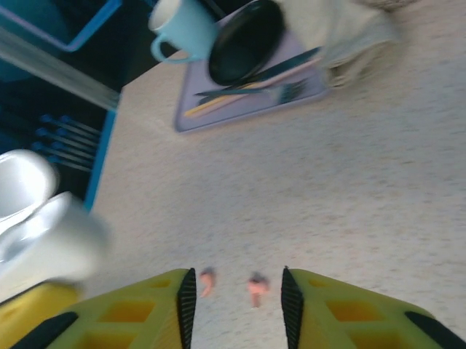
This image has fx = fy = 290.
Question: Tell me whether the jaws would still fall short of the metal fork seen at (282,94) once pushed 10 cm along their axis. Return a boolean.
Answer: True

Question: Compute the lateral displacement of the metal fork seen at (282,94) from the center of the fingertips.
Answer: Maybe 6.0 cm to the right.

